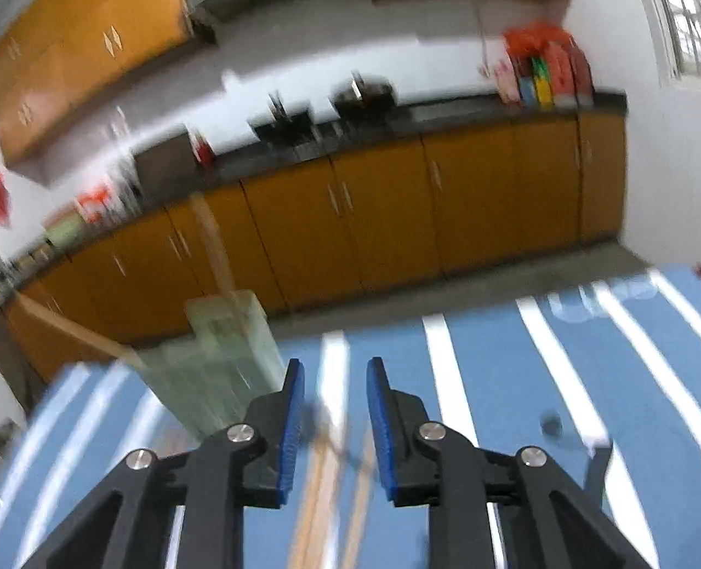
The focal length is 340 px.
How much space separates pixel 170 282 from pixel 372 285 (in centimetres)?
99.8

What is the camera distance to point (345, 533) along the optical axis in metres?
0.224

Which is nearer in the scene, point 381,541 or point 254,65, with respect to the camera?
point 381,541

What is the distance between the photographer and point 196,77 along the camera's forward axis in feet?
4.947

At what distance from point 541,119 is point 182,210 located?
164.9 centimetres

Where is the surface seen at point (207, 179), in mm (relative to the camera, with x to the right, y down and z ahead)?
(-658, -487, 1407)

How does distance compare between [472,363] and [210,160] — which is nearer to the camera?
[472,363]

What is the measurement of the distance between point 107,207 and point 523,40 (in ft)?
8.907

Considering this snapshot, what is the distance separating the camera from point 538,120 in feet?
3.908

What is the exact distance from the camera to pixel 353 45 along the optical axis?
4.878ft

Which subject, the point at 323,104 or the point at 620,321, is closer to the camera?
the point at 620,321

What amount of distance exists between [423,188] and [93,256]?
1682mm

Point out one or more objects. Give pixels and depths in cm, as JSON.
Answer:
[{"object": "stick", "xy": [214, 242], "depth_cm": 141.8}]

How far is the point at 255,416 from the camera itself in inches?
3.45

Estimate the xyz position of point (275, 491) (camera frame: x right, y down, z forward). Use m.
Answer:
(-0.016, 0.046, 0.063)

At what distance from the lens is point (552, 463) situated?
0.205 ft

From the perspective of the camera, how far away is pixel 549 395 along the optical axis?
0.293 m

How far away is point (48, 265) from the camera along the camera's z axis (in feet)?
4.042
